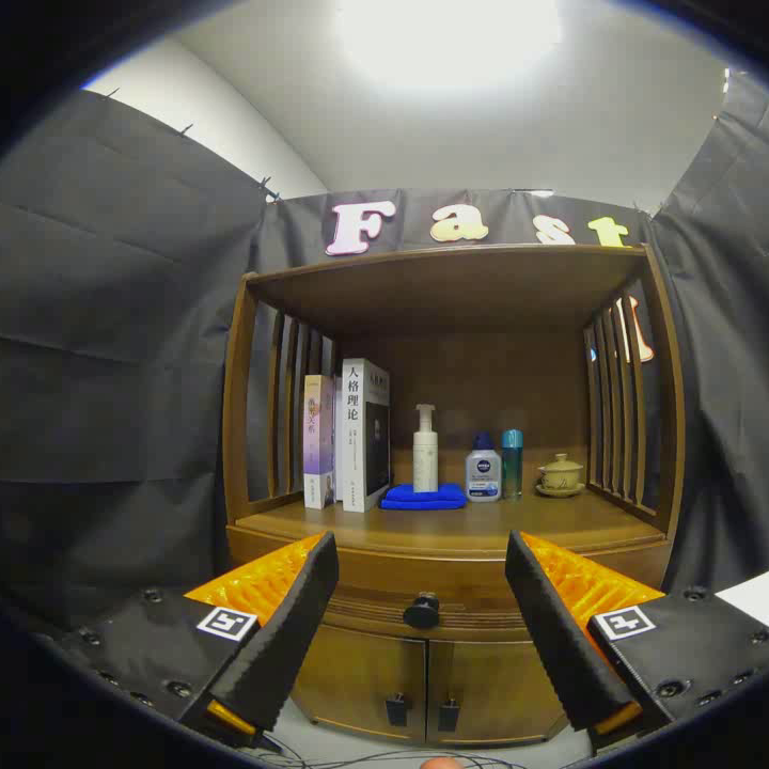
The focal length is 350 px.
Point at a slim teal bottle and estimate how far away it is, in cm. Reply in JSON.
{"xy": [513, 441], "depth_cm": 57.5}
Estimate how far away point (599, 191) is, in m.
2.032
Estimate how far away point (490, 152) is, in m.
1.906
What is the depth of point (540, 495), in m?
0.597
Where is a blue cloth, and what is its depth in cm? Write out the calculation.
Location: (399, 500)
Edge pixels: (385, 496), (464, 496)
Size in pixels = 464 - 385 = 79 px
True size ~ 12.4 cm
Depth = focal length * true size / size in pixels = 350 * 12.4 / 79 = 54.9 cm
